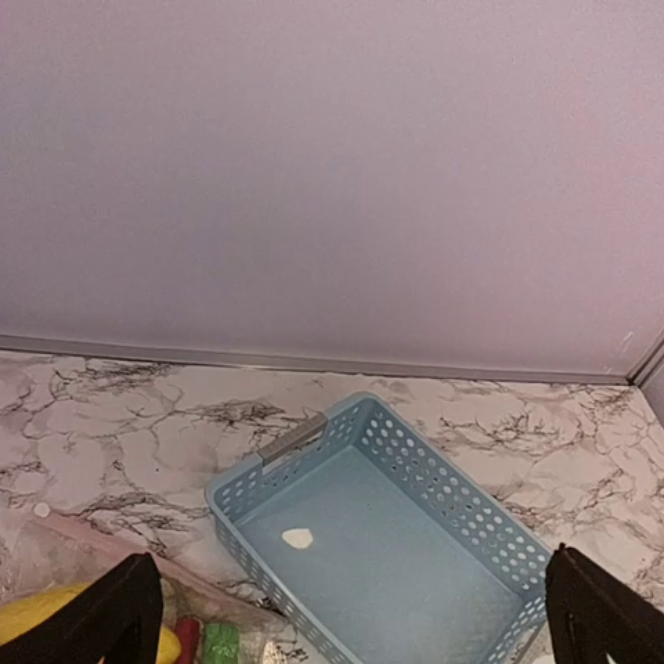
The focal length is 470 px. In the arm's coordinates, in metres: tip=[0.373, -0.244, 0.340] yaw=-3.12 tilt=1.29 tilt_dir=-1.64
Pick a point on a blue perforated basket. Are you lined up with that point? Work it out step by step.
Blue perforated basket: at (418, 573)
Where the gripper would land if it went straight down: below the picture
Offset right in the picture ≈ 0.161 m
Offset up in the picture ≈ 0.137 m
Picture right, in the arm's axes = (cos(yaw), sin(yaw)) = (cos(-3.12), sin(-3.12)) = (-1.000, -0.022)
Picture up, in the arm's axes = (-sin(yaw), cos(yaw)) = (0.022, -1.000)
Move = offset right · picture right + offset up · picture up = 0.161 · (-1.000, -0.022) + 0.137 · (0.022, -1.000) = (-0.158, -0.141) m
New position = tip + move = (0.373, -0.244) + (-0.158, -0.141) = (0.215, -0.385) m
Length of the move = √((-0.158)² + (-0.141)²) = 0.212 m
Lined up (within 0.02 m)? 0.212 ≥ 0.02, so no
